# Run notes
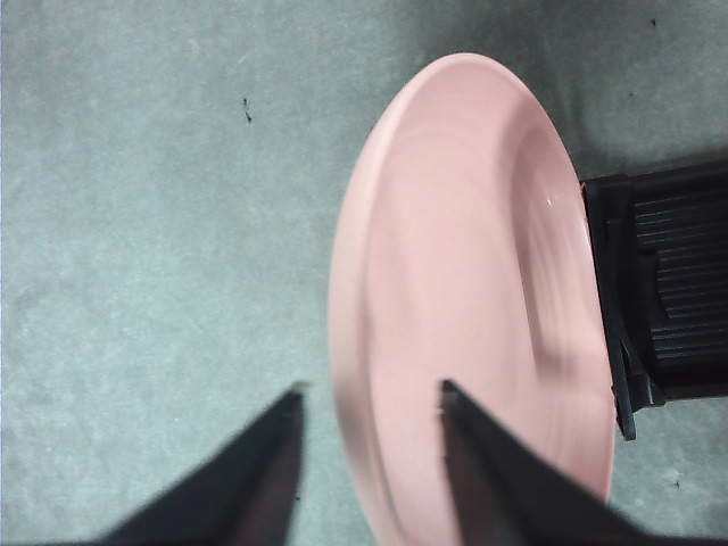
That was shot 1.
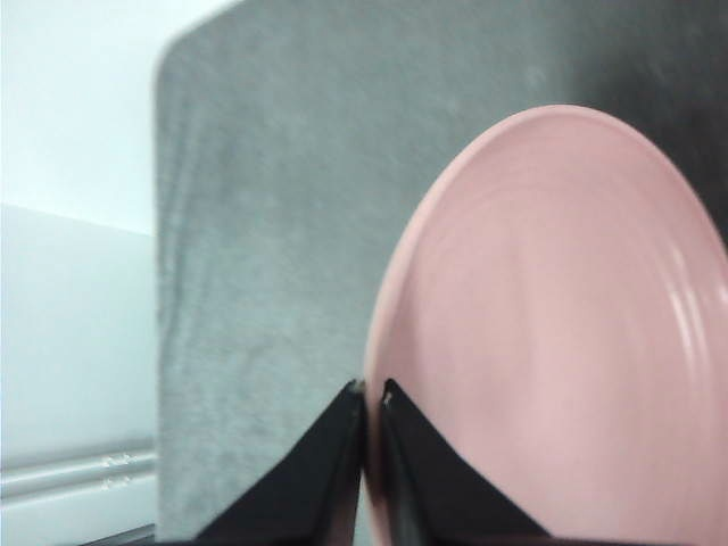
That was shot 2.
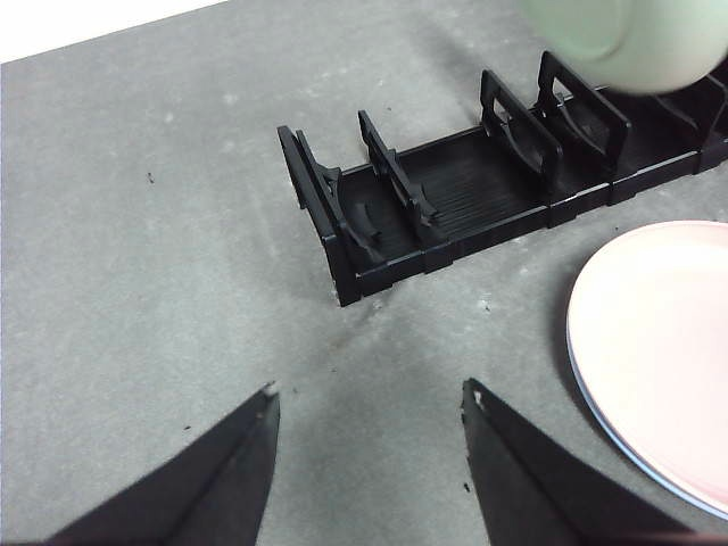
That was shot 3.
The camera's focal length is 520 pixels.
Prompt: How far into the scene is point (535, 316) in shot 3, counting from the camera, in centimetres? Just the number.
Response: 36.3

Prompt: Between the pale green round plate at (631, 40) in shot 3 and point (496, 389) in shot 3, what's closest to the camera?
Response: pale green round plate at (631, 40) in shot 3

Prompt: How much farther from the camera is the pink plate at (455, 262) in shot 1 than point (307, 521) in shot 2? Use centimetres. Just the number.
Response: 12.7

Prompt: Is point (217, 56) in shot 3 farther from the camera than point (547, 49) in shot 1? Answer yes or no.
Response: yes

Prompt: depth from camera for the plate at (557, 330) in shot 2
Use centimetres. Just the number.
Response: 20.8

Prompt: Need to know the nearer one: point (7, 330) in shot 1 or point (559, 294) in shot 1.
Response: point (559, 294) in shot 1

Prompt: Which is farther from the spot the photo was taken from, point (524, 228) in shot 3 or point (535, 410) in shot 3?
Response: point (524, 228) in shot 3

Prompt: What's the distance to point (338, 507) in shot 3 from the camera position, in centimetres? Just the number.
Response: 30.2

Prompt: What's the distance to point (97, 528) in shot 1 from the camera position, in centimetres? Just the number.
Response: 37.7

